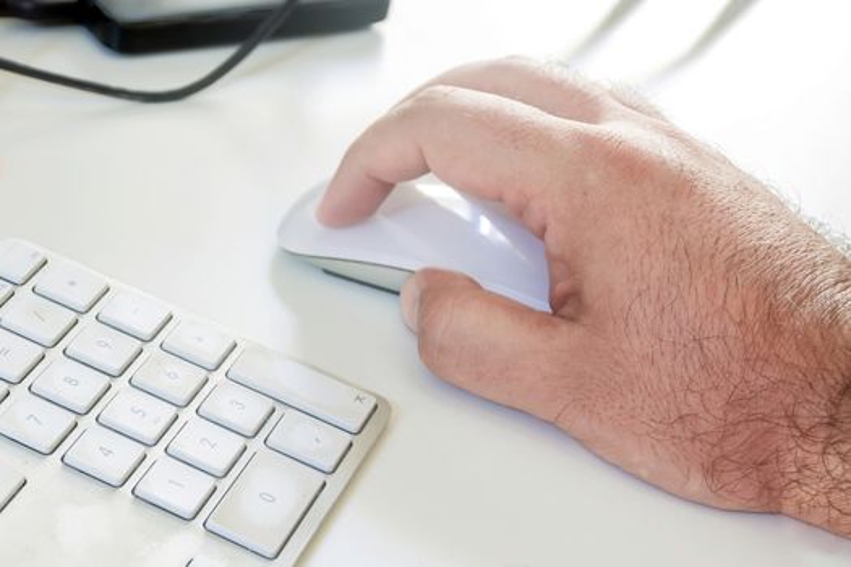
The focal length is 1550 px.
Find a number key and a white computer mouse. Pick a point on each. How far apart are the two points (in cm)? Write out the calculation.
Number key: at (175, 488), depth ≈ 35.7 cm
White computer mouse: at (423, 242), depth ≈ 41.8 cm
Offset across the image ≈ 8.1 cm
Depth offset = 41.8 - 35.7 = 6.1 cm
Distance = √(offset across the image² + depth offset²) = √(8.1² + 6.1²) = 10.1 cm
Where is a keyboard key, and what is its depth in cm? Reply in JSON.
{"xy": [303, 387], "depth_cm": 38.5}
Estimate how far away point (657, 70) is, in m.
0.537
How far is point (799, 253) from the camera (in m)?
0.411
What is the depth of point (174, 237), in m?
0.430
